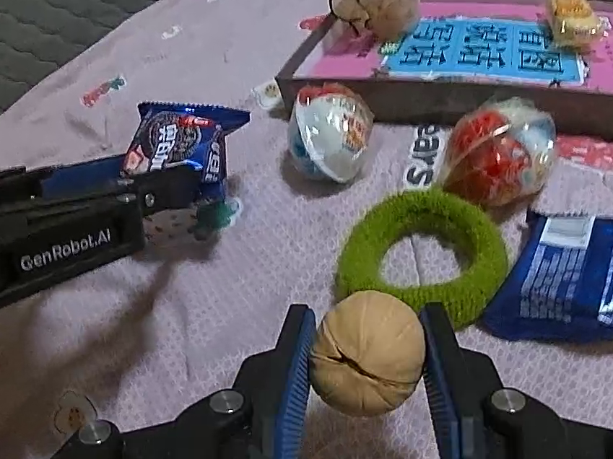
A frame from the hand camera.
- If the camera image is displayed rotated a half-turn, which side, right or left, would the blue wrapped ball near x=331, y=132 be on relative to the red wrapped ball near x=500, y=150?
(A) right
(B) left
- A
- If you convert top-origin pixel y to y-up coordinates using y' = height - y, which has the larger y', the red wrapped ball near x=500, y=150 or the tan walnut?
(A) the tan walnut
(B) the red wrapped ball
- B
- If the image were flipped so that left becomes right, which side of the tan walnut would the red wrapped ball near x=500, y=150 be on, left or right?
(A) right
(B) left
- B
- Assuming identical actual sizes, which would cover fewer pixels: the tan walnut or the red wrapped ball near x=500, y=150?
(A) the tan walnut
(B) the red wrapped ball
- B
- Assuming the red wrapped ball near x=500, y=150 and the tan walnut were identical in real size, which would cover more pixels, the tan walnut or the red wrapped ball near x=500, y=150?
(A) the red wrapped ball
(B) the tan walnut
- B
